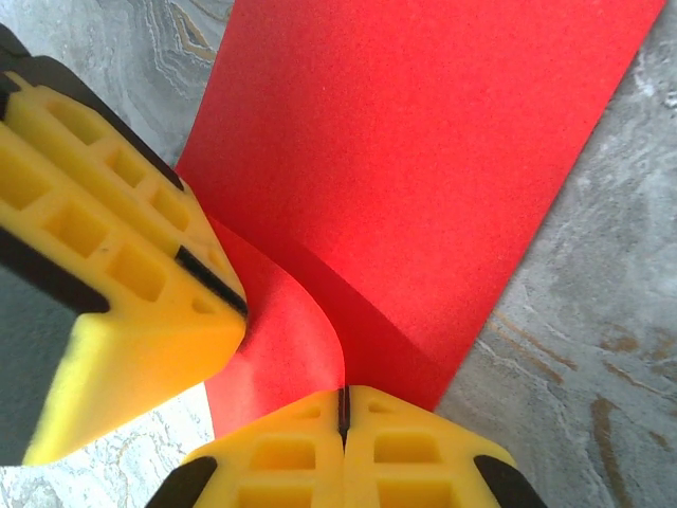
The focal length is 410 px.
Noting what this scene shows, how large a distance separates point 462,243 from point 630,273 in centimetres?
2.9

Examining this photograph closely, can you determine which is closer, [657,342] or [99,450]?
[657,342]

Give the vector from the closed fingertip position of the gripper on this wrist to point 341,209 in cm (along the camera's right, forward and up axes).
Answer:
(-0.1, 0.4, 4.6)

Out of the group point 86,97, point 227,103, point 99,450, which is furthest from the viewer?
point 99,450

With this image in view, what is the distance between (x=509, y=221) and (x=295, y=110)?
5.7cm

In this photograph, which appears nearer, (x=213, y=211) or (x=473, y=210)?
(x=473, y=210)

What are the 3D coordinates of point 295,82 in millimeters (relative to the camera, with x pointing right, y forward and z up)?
(-11, 102, 43)

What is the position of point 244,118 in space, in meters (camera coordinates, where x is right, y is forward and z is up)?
(-0.025, 0.110, 0.036)

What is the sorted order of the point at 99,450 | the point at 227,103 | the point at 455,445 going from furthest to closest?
the point at 99,450 → the point at 227,103 → the point at 455,445

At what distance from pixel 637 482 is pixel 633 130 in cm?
6.1

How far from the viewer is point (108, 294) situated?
62mm

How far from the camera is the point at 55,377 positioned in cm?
6.2

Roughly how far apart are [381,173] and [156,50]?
8.7 cm

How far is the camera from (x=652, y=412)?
0.07 meters

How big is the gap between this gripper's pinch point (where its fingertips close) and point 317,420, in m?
0.02

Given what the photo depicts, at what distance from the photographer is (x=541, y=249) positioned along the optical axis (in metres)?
0.08

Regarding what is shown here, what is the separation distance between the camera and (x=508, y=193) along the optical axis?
0.08 meters

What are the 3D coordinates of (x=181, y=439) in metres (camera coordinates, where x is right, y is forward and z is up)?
(-0.048, 0.125, -0.056)

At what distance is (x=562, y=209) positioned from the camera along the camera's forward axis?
0.08m

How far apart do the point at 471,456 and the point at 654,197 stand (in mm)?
53

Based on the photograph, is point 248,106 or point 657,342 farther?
point 248,106

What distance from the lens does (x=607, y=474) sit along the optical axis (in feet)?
0.24

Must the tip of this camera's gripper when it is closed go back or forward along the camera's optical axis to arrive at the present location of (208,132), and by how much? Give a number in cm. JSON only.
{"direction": "forward", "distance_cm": 2.3}

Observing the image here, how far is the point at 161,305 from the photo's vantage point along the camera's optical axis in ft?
0.23

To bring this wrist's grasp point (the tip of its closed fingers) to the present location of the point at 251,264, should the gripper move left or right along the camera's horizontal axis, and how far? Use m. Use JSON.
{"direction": "left", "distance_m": 0.024}

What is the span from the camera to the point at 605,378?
0.240 feet

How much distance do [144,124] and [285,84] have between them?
0.06 m
